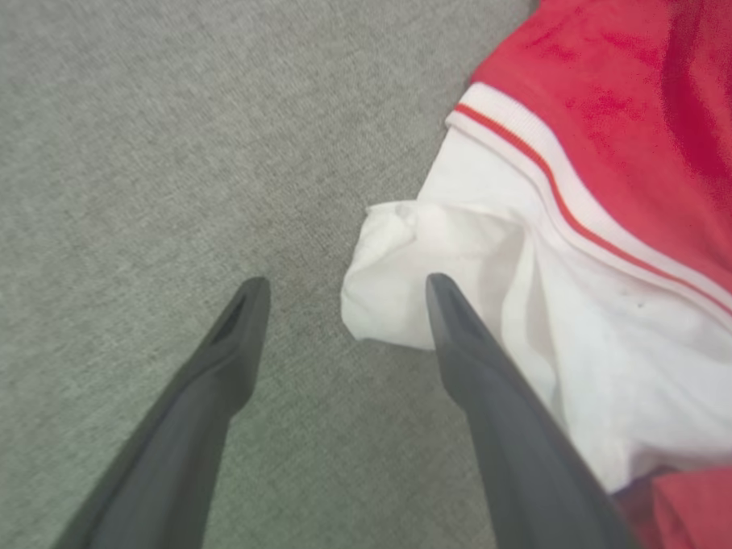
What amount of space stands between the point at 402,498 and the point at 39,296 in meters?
0.123

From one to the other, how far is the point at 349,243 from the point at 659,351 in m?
0.091

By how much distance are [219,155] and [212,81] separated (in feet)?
0.089

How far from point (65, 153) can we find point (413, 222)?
112 millimetres

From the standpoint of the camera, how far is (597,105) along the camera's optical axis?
0.133 meters

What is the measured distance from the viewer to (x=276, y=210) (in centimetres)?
12.4

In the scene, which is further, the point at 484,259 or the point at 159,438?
the point at 484,259

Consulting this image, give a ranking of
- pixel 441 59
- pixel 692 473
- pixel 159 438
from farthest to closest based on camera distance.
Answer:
pixel 441 59
pixel 692 473
pixel 159 438

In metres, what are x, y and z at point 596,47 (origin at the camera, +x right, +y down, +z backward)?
(0.085, -0.084, -0.139)

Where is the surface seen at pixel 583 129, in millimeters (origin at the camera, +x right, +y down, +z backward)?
(73, -49, -130)

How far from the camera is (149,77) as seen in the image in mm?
127

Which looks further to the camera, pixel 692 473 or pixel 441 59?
pixel 441 59

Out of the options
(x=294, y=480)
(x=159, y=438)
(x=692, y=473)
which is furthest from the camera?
(x=294, y=480)

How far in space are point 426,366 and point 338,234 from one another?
0.050m

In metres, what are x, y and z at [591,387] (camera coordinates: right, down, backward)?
(0.055, 0.028, -0.097)

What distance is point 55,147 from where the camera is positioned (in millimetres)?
120

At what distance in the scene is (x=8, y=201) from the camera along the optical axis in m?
0.116

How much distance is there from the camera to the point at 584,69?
0.445 feet

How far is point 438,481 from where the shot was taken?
12.2 centimetres

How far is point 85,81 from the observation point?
125 mm

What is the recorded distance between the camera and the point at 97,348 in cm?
11.2

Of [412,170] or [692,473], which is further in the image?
[412,170]

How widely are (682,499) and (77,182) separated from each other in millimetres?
181
